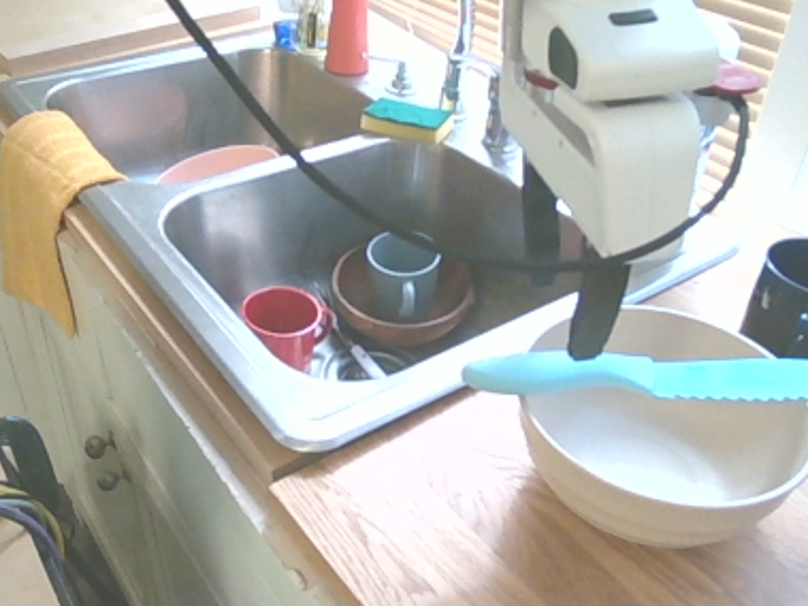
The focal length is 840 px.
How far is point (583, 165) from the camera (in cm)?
41.5
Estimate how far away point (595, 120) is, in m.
0.373
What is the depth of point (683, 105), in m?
0.374
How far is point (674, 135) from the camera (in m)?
0.372
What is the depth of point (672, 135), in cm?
37.1
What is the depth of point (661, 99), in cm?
37.6
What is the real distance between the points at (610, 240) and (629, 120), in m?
0.055
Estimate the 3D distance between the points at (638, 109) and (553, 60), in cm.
4.7
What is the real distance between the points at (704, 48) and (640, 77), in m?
0.032
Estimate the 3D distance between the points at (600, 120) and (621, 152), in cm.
1.7
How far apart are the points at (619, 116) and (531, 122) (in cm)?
12.3
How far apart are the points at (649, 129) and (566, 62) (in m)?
0.047
